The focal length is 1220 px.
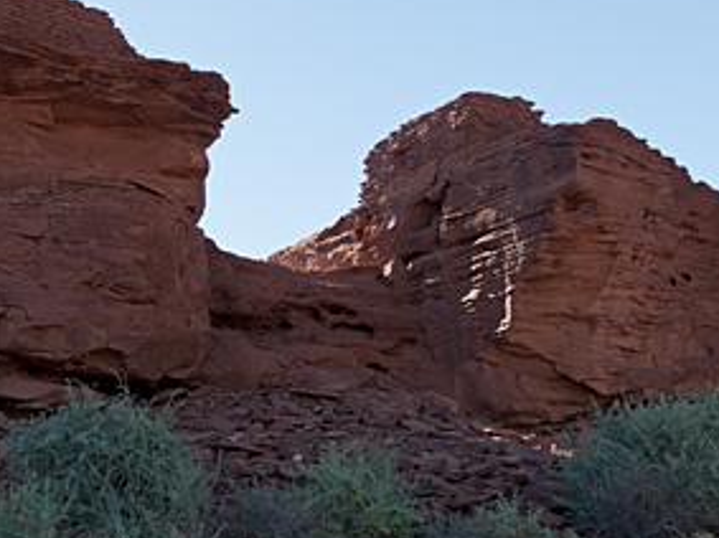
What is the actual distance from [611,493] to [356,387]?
3956 mm

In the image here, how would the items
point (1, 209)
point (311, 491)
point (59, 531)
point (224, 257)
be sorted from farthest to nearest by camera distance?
point (224, 257), point (1, 209), point (311, 491), point (59, 531)

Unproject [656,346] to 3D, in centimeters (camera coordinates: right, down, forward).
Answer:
(271, 69, 1229)

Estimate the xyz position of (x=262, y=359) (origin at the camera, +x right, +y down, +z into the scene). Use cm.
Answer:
(-84, 77, 1066)

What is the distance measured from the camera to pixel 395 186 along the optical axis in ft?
46.0

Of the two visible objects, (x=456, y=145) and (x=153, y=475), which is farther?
(x=456, y=145)

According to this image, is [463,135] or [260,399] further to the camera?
[463,135]

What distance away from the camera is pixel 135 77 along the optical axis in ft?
33.5

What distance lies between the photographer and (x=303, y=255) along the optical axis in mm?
15526

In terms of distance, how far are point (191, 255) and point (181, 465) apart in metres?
3.82

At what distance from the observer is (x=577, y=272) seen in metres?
11.7

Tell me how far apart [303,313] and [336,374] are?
855 mm

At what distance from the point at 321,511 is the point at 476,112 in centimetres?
743

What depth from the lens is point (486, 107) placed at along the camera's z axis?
13.3 metres

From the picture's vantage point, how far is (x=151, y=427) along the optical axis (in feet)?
22.3

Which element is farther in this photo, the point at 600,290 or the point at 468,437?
the point at 600,290

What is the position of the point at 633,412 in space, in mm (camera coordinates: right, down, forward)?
(1814, 952, 8960)

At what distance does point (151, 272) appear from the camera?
9.45 meters

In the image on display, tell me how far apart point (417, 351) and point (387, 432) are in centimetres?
325

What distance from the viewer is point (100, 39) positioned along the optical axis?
1080 centimetres

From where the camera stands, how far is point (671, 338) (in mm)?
12457

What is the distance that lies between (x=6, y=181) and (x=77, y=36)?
6.42ft

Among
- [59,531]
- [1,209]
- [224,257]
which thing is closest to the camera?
[59,531]
